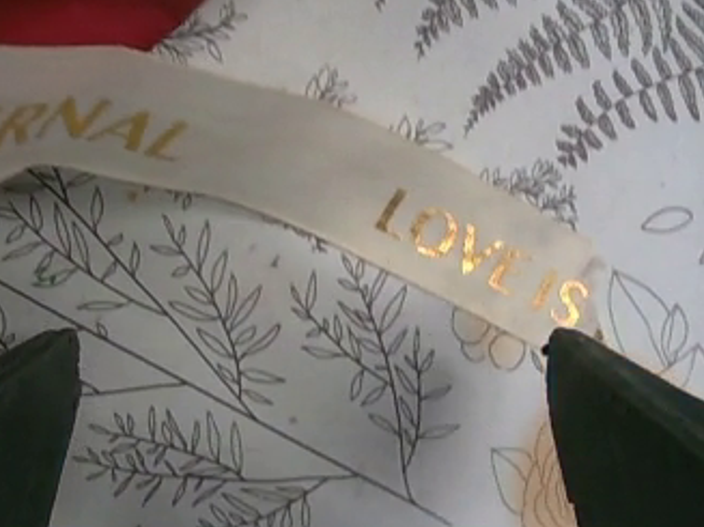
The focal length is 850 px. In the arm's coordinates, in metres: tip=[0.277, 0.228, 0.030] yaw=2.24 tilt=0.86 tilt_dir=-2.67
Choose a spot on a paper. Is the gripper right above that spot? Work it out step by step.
Paper: at (343, 424)
Where the gripper would land: (292, 337)
Gap right in the image ≈ 0.010 m
Gap up in the image ≈ -0.018 m
Image right, in the arm's axes = (cos(yaw), sin(yaw)) = (cos(2.24), sin(2.24)) = (-0.620, 0.784)
Image up, in the arm's axes = (-sin(yaw), cos(yaw)) = (-0.784, -0.620)
Move = gap right × image right + gap up × image up = 0.010 × (-0.620, 0.784) + (-0.018) × (-0.784, -0.620) = (0.008, 0.019) m
Target = tip + move = (0.277, 0.228) + (0.008, 0.019) = (0.285, 0.247) m
Length of the move = √(0.008² + 0.019²) = 0.021 m
Lined up (within 0.02 m)? 0.021 ≥ 0.02, so no
